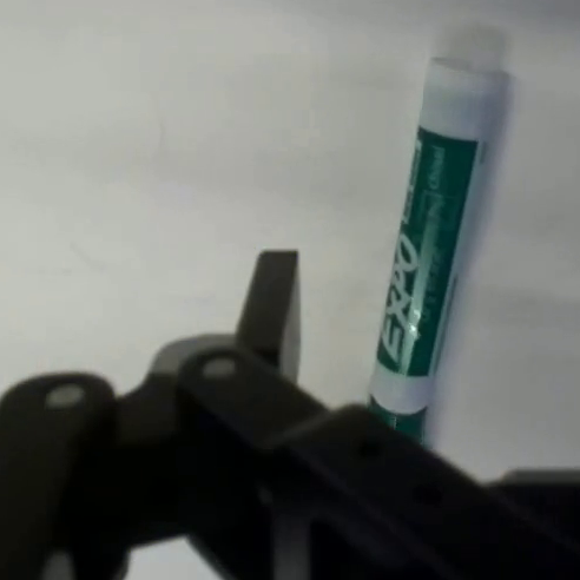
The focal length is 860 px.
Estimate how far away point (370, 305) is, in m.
0.244
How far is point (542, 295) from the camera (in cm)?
23.9
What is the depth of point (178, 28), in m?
0.225
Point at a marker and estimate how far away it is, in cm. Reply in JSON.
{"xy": [463, 81], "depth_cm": 22.4}
